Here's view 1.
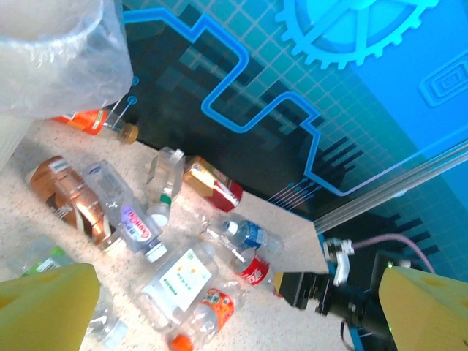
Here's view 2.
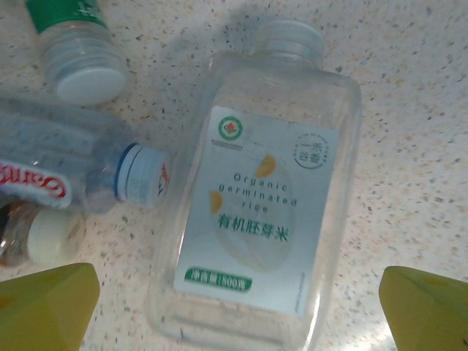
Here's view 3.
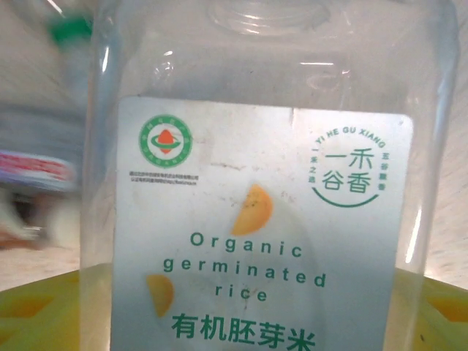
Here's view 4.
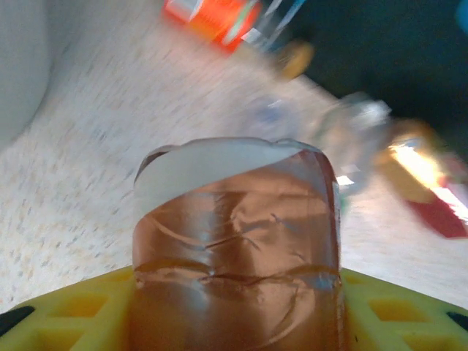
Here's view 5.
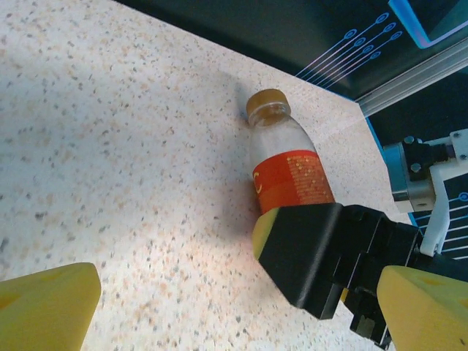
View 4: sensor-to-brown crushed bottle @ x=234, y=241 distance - 6.5 cm
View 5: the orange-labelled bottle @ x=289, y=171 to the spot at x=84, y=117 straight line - 14.1 cm
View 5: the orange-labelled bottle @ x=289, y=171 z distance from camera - 21.3 cm
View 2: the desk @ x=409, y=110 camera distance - 18.3 cm
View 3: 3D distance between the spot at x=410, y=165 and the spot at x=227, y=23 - 17.2 cm
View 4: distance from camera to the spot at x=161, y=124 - 25.1 cm
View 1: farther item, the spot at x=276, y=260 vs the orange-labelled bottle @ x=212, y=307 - the spot at x=276, y=260
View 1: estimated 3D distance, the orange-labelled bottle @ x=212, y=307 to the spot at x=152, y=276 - 11.2 cm
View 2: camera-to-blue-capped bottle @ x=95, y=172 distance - 13.8 cm
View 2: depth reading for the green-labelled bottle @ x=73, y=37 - 14.2 cm
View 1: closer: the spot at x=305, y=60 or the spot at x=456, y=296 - the spot at x=456, y=296
